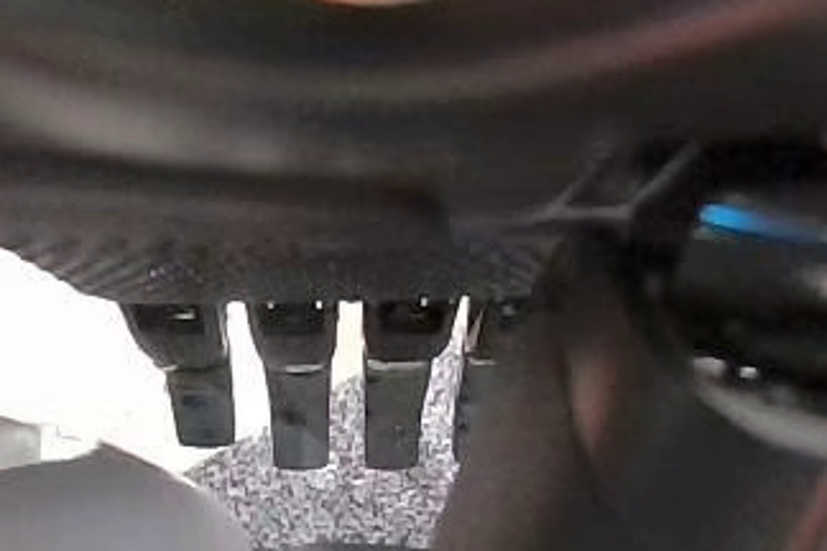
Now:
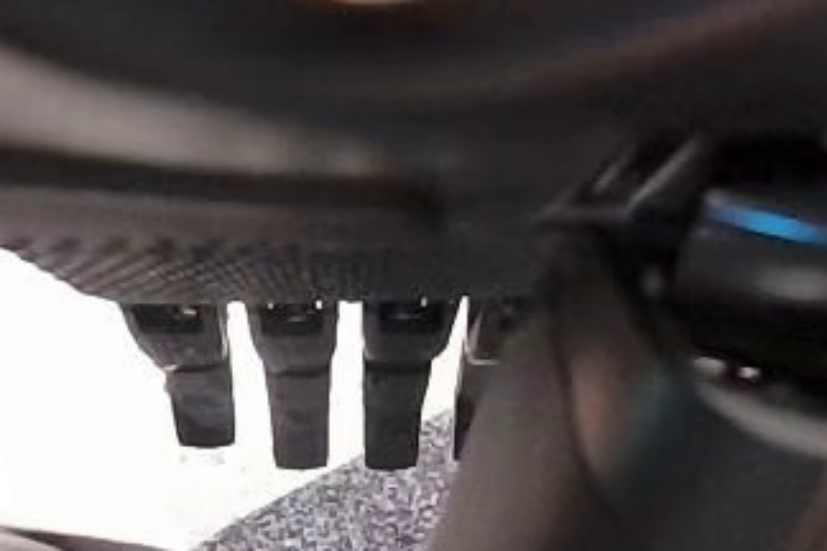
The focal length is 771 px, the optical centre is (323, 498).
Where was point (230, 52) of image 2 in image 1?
on the gripper
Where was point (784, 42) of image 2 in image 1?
on the gripper
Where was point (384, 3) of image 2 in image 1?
on the gripper
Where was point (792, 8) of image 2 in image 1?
on the gripper
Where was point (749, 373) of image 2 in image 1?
on the gripper
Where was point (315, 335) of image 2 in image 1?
on the gripper
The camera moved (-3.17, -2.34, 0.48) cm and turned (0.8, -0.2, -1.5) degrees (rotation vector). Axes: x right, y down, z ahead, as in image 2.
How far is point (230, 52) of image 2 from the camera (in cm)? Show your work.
Match in image 1: it moves with the camera, so can't triangulate
Estimated depth ≈ 4.8 cm
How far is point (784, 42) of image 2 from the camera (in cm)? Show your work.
Match in image 1: it moves with the camera, so can't triangulate
Estimated depth ≈ 4.6 cm
